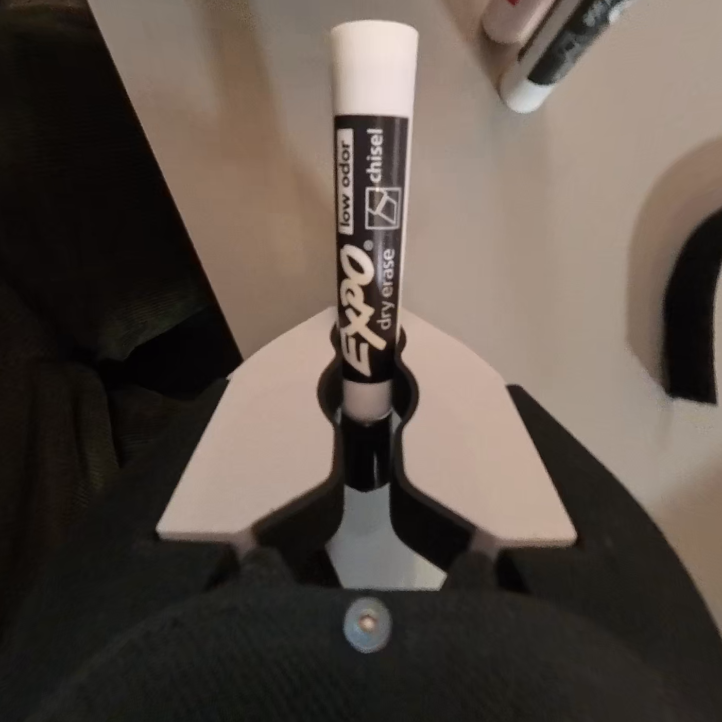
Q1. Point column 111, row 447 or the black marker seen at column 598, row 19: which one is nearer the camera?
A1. the black marker seen at column 598, row 19

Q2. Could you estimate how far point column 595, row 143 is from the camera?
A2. 15.6 centimeters

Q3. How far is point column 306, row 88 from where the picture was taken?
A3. 14.8 centimeters

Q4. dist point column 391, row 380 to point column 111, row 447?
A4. 18.0 centimeters

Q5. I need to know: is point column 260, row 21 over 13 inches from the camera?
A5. no

